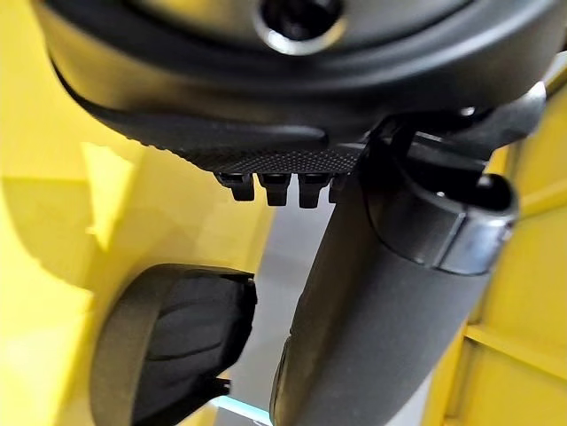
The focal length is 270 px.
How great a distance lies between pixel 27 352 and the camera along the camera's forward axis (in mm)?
128

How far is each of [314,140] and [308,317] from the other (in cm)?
5.0

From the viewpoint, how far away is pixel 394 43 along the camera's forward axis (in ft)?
0.147

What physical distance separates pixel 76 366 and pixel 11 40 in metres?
0.169

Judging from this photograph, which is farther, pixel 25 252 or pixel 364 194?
pixel 25 252

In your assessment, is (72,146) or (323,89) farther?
(72,146)

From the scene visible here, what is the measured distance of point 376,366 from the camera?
0.072m

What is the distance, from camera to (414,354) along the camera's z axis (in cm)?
6.7

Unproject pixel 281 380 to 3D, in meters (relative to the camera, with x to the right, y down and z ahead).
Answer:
(-0.005, 0.054, 0.092)

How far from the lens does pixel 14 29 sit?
3.66 inches

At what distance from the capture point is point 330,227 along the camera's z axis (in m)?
0.074

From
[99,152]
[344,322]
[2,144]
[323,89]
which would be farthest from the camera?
[99,152]

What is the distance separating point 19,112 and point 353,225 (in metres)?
0.133

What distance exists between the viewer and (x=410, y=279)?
0.200 feet

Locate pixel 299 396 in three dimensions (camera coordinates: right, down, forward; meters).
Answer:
(0.001, 0.054, 0.084)

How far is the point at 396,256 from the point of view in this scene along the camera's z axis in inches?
2.38

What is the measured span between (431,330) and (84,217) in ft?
0.541

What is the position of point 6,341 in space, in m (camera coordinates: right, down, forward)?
(-0.130, 0.053, 0.117)

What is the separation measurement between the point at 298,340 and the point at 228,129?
6.4cm

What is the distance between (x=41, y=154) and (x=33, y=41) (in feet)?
0.142

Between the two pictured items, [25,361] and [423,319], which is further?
[25,361]

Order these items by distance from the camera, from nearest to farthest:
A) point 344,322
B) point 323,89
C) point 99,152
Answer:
point 323,89, point 344,322, point 99,152

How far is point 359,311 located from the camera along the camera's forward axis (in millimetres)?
69
